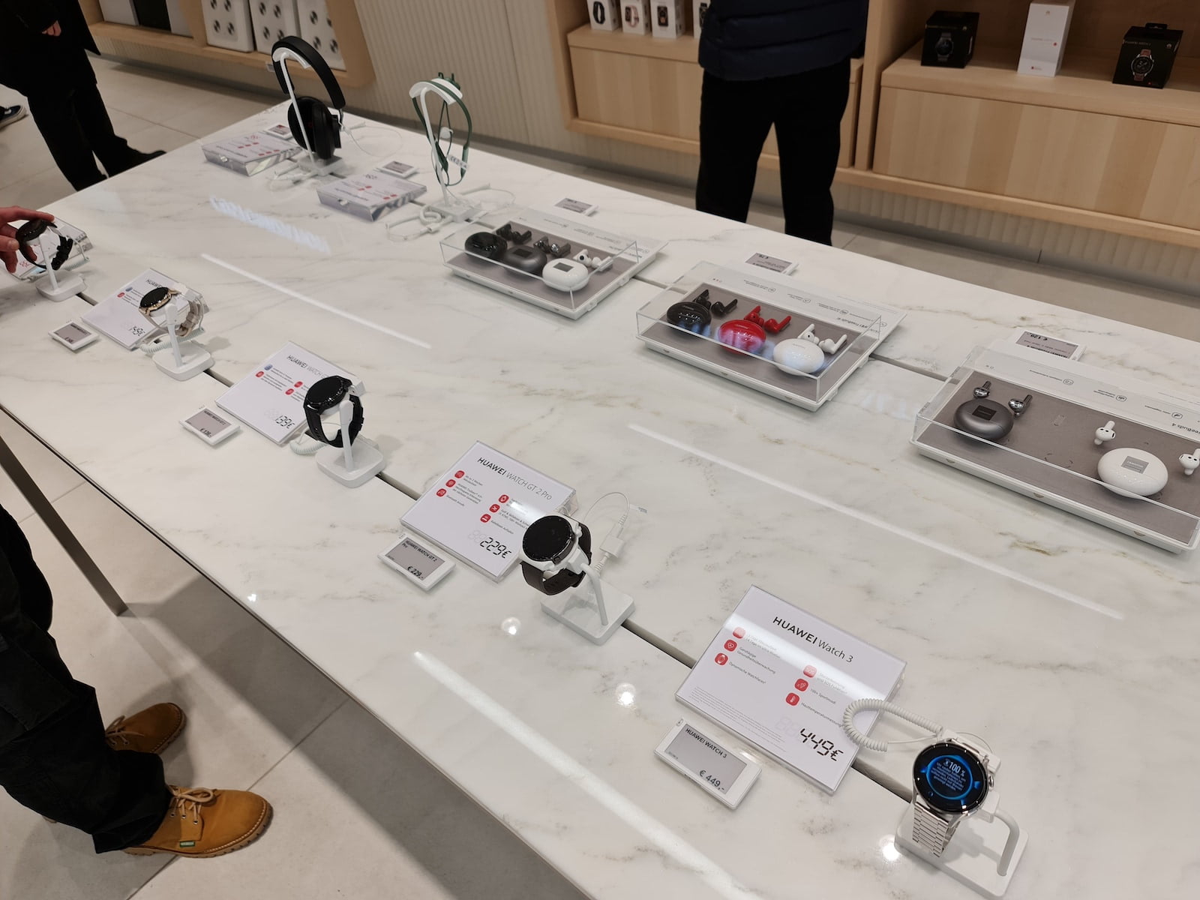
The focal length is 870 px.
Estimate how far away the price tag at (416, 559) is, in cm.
89.0
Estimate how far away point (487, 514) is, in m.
0.899
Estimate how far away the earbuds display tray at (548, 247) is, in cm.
127.4
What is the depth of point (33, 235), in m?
1.344
